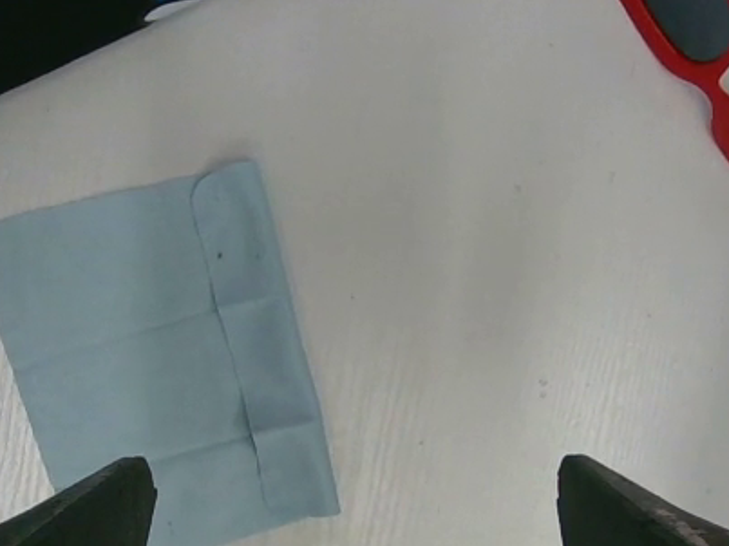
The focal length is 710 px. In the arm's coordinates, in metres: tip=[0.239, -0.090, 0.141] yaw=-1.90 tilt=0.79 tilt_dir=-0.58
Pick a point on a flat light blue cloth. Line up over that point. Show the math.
Flat light blue cloth: at (154, 353)
Where the gripper would land: (273, 392)
Gap right in the picture ≈ -0.043 m
Gap up in the picture ≈ 0.016 m
Picture right, in the arm's axes = (cos(yaw), sin(yaw)) = (cos(-1.90), sin(-1.90)) = (-0.323, -0.946)
Picture up, in the arm's axes = (-sin(yaw), cos(yaw)) = (0.946, -0.323)
Move = gap right × picture right + gap up × picture up = -0.043 × (-0.323, -0.946) + 0.016 × (0.946, -0.323) = (0.029, 0.036) m
Target = tip + move = (0.239, -0.090) + (0.029, 0.036) = (0.268, -0.054) m
Length of the move = √(0.029² + 0.036²) = 0.046 m
Lined up already (within 0.02 m)? 0.046 ≥ 0.02, so no
